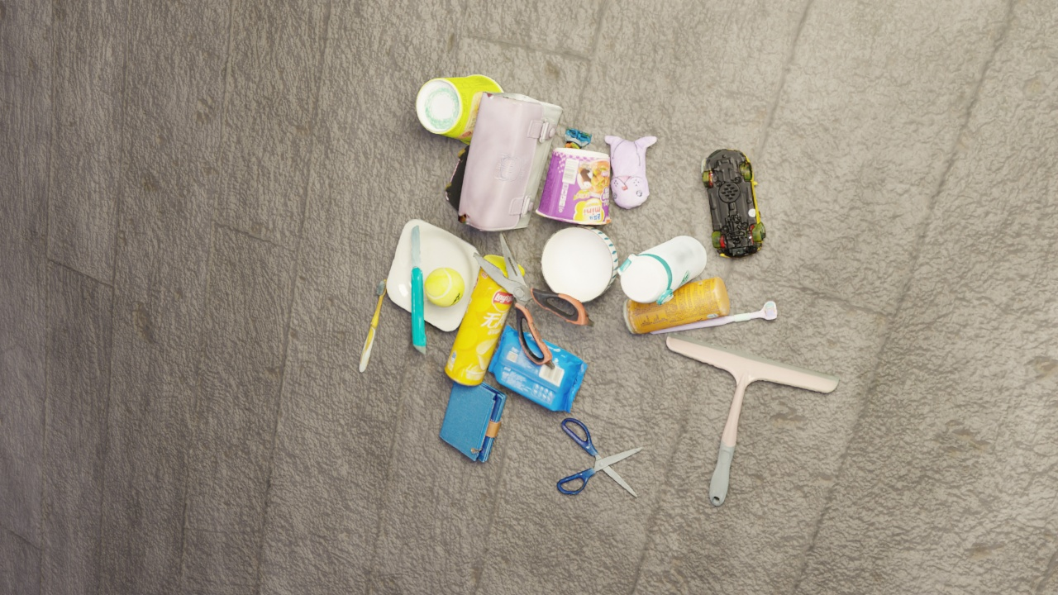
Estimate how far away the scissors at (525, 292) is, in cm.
116.3
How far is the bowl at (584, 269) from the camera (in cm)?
115.5
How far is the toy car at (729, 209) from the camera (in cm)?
105.5
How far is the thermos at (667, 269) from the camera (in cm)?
102.1
